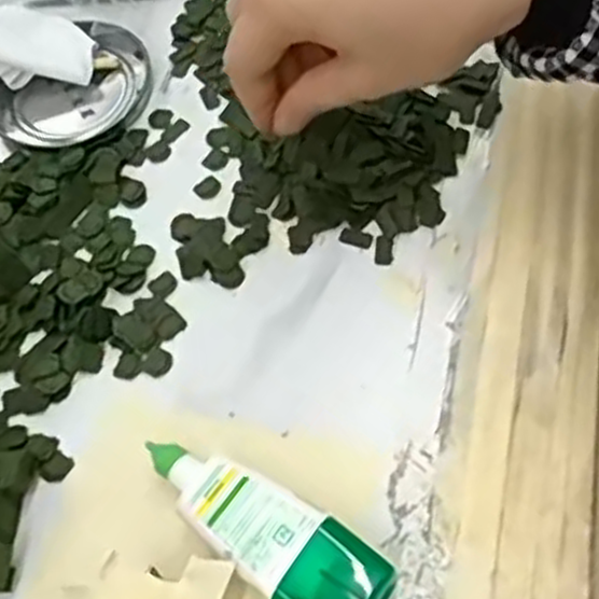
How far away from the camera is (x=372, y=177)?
1.166 feet

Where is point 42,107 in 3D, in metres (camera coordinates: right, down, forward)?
(-0.125, -0.095, 0.409)

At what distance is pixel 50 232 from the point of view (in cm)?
37.1

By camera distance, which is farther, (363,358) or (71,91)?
(71,91)

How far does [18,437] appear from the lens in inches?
13.09

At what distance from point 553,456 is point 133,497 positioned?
0.506 ft

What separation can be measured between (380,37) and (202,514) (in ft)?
0.563

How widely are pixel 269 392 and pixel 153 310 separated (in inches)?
2.42

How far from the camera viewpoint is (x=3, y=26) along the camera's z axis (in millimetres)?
408

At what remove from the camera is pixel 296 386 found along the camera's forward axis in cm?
32.8

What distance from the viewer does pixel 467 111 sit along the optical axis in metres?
0.372

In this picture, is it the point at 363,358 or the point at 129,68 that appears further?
the point at 129,68

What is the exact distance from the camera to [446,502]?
0.298 m

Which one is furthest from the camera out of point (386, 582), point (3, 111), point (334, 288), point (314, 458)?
point (3, 111)

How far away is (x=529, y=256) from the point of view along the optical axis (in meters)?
0.328

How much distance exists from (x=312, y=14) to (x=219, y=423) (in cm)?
15.7

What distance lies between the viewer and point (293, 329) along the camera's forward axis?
0.339m

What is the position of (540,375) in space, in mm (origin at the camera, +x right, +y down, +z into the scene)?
(92, 29, 309)

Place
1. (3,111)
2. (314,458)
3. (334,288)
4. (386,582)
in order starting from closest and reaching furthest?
(386,582), (314,458), (334,288), (3,111)

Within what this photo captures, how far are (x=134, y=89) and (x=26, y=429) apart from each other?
172 mm

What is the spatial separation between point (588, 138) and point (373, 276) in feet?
0.382

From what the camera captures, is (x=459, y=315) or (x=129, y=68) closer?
(x=459, y=315)

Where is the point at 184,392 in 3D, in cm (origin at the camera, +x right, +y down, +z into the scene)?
(-4.4, 3.6, 33.2)
